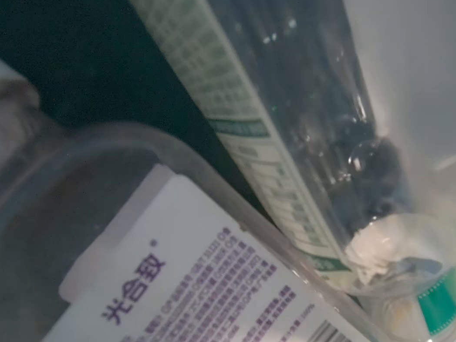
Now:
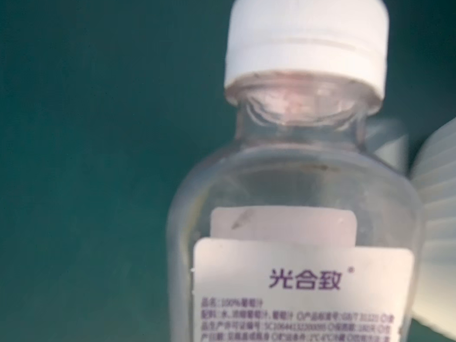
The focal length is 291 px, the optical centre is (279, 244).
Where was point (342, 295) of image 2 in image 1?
moved
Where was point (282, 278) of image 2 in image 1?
moved
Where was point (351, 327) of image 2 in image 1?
moved
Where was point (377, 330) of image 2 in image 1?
moved
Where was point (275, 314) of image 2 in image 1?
moved
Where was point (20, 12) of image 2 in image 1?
out of view
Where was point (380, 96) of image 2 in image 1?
moved
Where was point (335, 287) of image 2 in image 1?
moved
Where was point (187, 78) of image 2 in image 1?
out of view
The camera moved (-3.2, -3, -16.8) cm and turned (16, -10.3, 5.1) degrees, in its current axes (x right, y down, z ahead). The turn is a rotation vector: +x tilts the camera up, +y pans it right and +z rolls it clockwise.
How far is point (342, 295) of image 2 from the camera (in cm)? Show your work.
In image 1: it moved, so can't triangulate
Estimated depth ≈ 7.2 cm
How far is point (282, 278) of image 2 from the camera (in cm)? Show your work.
In image 1: it moved, so can't triangulate
Estimated depth ≈ 6.9 cm
